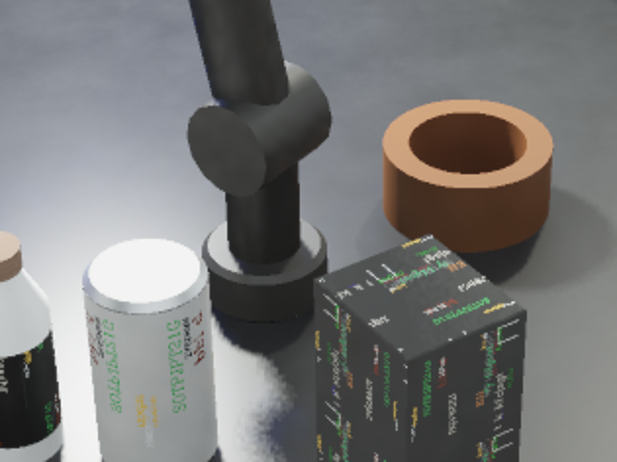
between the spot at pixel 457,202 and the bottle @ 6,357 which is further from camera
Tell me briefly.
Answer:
the spot at pixel 457,202
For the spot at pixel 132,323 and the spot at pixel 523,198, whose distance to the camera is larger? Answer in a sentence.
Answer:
The spot at pixel 523,198 is the farther one.
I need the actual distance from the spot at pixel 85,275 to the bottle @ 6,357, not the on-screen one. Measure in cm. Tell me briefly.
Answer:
About 6.2 centimetres, straight-line.
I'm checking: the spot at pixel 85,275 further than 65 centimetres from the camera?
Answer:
Yes.
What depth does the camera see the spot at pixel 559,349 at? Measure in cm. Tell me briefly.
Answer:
Close to 118.8 centimetres.
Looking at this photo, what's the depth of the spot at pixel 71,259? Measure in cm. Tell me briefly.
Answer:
127.5 centimetres.
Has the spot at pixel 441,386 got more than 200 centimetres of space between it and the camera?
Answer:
No.
